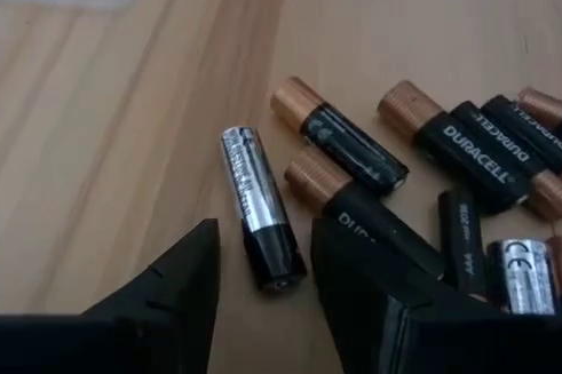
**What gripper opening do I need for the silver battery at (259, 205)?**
About 1.2 cm

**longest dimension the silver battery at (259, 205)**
About 5.0 cm

